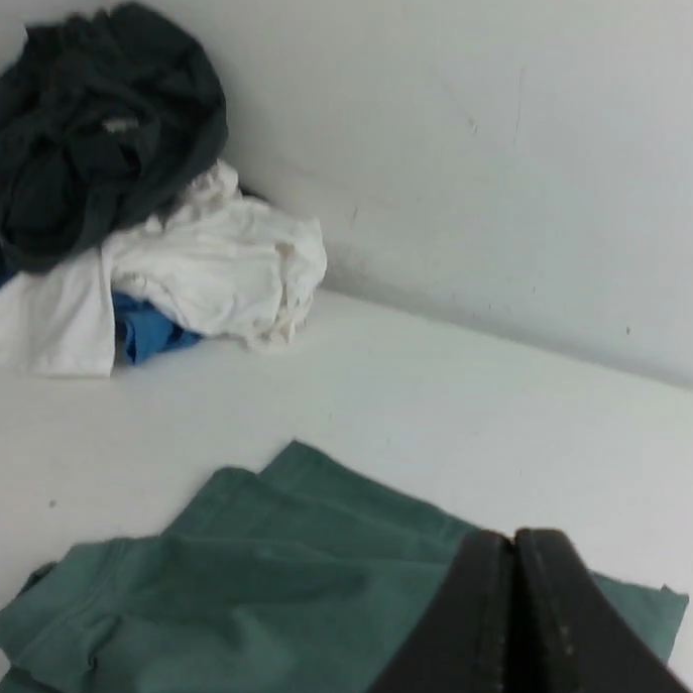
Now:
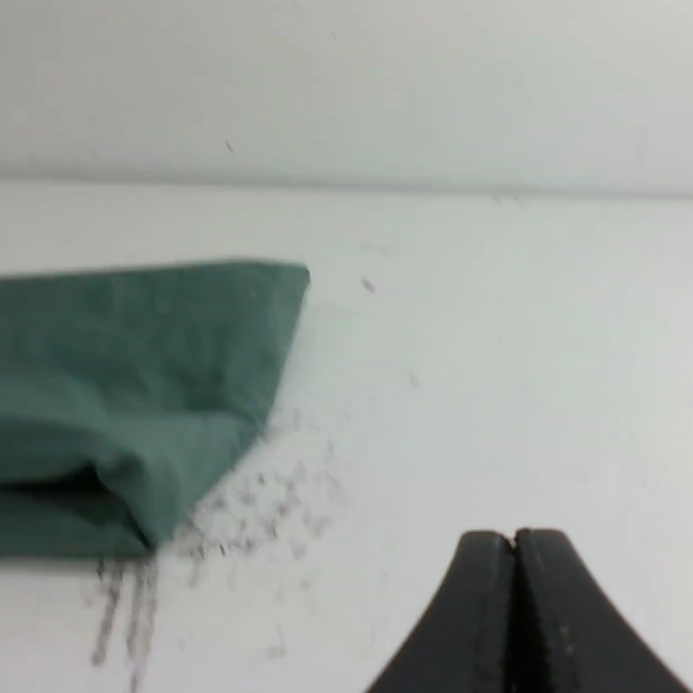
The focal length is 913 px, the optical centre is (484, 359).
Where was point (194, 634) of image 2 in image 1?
out of view
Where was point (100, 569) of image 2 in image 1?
out of view
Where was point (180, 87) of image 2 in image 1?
[600, 277]
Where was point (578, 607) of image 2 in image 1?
on the gripper
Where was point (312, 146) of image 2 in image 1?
out of view
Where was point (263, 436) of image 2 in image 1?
out of view
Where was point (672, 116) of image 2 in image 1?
out of view
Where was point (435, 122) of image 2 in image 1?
out of view
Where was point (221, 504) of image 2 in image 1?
out of view
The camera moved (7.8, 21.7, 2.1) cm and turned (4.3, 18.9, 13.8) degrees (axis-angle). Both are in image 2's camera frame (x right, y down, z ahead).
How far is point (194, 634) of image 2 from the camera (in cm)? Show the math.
Match in image 1: out of view, so can't triangulate
Depth by eye ≈ 32.0 cm
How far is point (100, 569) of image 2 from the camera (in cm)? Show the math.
Match in image 1: out of view, so can't triangulate
Depth by eye ≈ 34.7 cm
